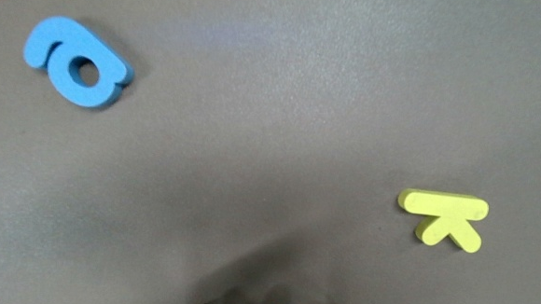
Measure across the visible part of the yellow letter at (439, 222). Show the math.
Real size ≈ 2.0 cm
Edge pixels: (435, 244), (445, 192)
Size in pixels = √((445 − 435)² + (244 − 192)²) = 53 px
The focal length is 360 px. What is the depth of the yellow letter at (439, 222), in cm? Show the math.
Distance = focal length × real size / size in pixels = 360 × 2.0 / 53 = 13.6 cm
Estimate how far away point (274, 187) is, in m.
0.143
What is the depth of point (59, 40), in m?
0.125
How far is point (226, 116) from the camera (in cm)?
13.7
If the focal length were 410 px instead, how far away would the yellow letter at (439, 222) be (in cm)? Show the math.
Distance = focal length × real size / size in pixels = 410 × 2.0 / 53 = 15.5 cm
